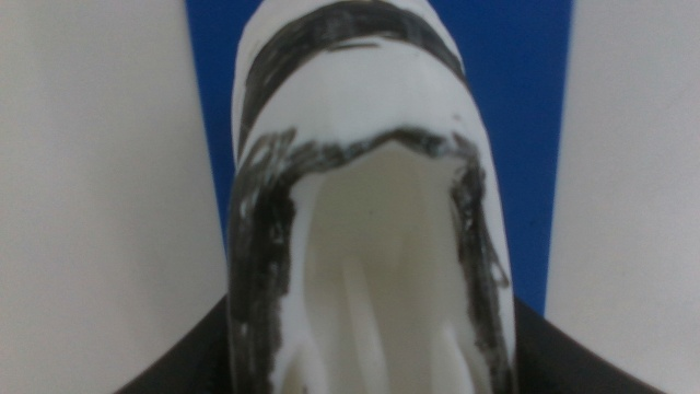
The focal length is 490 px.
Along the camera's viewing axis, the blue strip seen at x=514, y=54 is 15 cm out.
